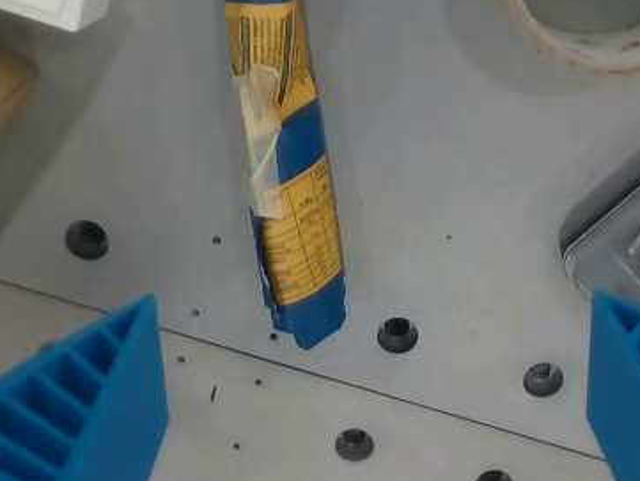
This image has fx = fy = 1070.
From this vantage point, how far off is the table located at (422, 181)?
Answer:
About 0.447 m
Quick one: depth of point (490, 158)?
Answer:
About 0.442 m
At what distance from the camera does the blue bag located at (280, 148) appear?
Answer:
About 0.411 m
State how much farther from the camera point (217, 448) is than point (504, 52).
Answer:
About 0.073 m
